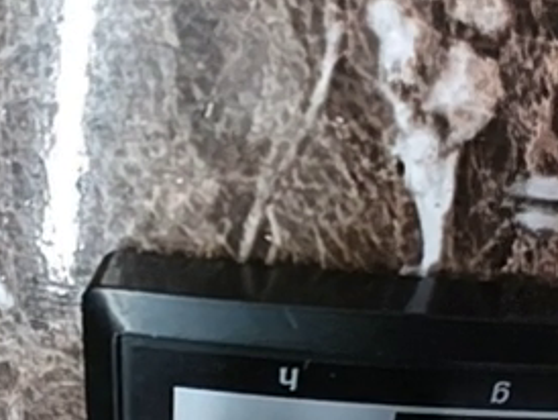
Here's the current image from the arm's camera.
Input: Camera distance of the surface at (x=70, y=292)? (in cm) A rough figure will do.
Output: Approximately 11 centimeters.
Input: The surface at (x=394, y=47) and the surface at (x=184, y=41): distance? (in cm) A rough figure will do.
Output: Approximately 3 centimeters.
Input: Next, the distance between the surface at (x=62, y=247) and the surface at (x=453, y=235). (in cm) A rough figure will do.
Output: Approximately 6 centimeters.
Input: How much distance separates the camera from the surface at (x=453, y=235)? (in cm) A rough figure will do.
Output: Approximately 11 centimeters.
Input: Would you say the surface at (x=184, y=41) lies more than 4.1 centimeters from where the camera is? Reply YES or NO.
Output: YES.
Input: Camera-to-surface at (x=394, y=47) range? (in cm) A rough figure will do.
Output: Approximately 10 centimeters.
